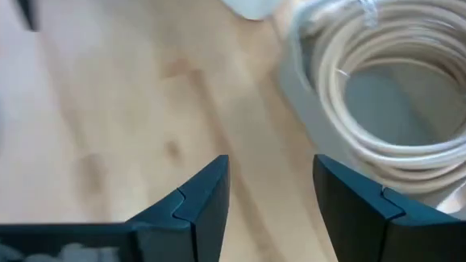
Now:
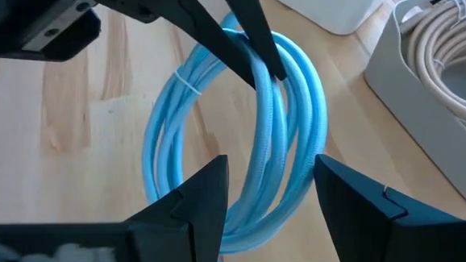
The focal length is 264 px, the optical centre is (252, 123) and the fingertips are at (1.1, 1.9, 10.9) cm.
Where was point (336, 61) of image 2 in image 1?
[246, 54]
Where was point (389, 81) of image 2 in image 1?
[293, 89]
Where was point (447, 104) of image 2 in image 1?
[339, 136]
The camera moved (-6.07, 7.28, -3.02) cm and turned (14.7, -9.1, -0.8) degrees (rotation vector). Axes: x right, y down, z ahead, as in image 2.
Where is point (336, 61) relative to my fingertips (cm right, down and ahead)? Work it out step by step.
Match in image 1: (246, 54)
Lens distortion: small
Without the rotation = (246, 54) rotated by (-14.7, 9.1, 0.8) degrees = (288, 123)
Parallax in y = 123 - 61 = 62 px
Pixels from centre = 123 - 123 = 0 px
Depth = (focal length × move down - pixels from centre × move ahead) / parallax = (264 × 7.28 - 0 × (-3.02)) / 62 = (1921.92 - 0) / 62 = 1921.92 / 62 = 31.0 cm
Right of the camera = (x - centre x) × depth / focal length = (336 - 252) × 31.0 / 264 = 9.9 cm
Down from the camera = (y - centre y) × depth / focal length = (61 - 123) × 31.0 / 264 = -7.3 cm
Offset = (right, down, depth) - fingertips = (9.9, -7.3, 31.0) - (1.1, 1.9, 10.9) = (8.8, -9.2, 20.1) cm
Between the fingers? no
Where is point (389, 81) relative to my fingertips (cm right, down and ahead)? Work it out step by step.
Match in image 1: (293, 89)
Lens distortion: small
Without the rotation = (293, 89) rotated by (-14.7, 9.1, 0.8) degrees = (338, 158)
Parallax in y = 158 - 81 = 77 px
Pixels from centre = 158 - 123 = 35 px
Depth = (focal length × move down - pixels from centre × move ahead) / parallax = (264 × 7.28 - 35 × (-3.02)) / 77 = (1921.92 - (-105.7)) / 77 = 2027.62 / 77 = 26.3 cm
Right of the camera = (x - centre x) × depth / focal length = (389 - 252) × 26.3 / 264 = 13.6 cm
Down from the camera = (y - centre y) × depth / focal length = (81 - 123) × 26.3 / 264 = -4.2 cm
Offset = (right, down, depth) - fingertips = (13.6, -4.2, 26.3) - (1.1, 1.9, 10.9) = (12.5, -6.1, 15.4) cm
Between the fingers? no
